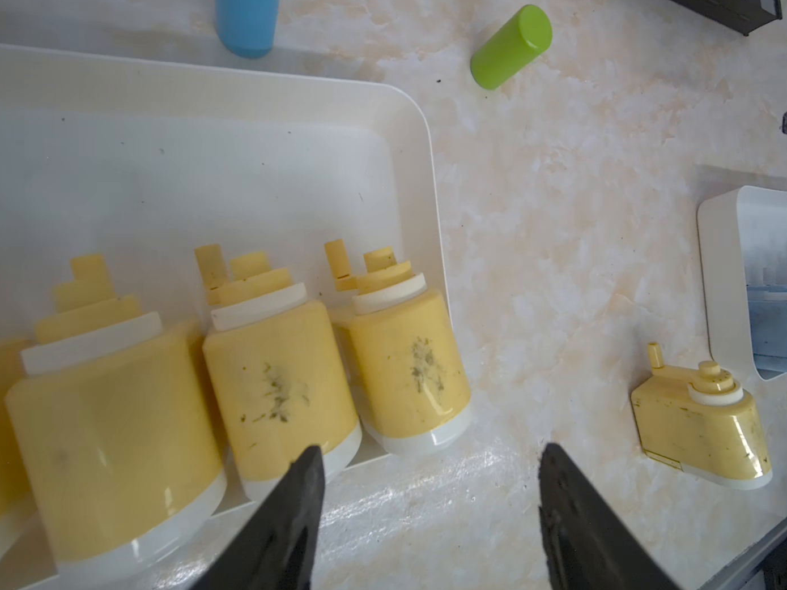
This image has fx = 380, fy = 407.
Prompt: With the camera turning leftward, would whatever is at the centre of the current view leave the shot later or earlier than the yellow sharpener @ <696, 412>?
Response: later

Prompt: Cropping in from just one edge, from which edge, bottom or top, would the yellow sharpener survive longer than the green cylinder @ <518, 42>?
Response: top

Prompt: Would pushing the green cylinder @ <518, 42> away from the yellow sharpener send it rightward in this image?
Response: no

